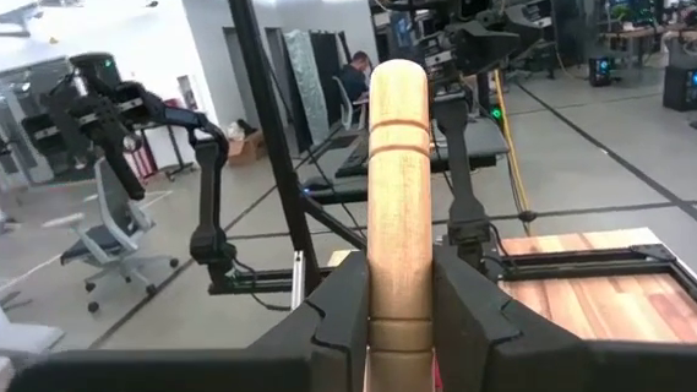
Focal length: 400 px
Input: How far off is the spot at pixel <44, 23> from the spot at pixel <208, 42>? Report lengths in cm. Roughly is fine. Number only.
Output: 197
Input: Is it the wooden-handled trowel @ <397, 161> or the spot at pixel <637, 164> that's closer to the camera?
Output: wooden-handled trowel @ <397, 161>
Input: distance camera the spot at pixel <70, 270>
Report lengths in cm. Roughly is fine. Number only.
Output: 345
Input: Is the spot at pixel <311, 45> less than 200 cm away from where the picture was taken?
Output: no
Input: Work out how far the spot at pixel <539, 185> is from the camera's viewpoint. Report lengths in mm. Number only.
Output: 3327
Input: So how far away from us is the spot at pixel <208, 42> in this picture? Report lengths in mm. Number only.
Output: 5788
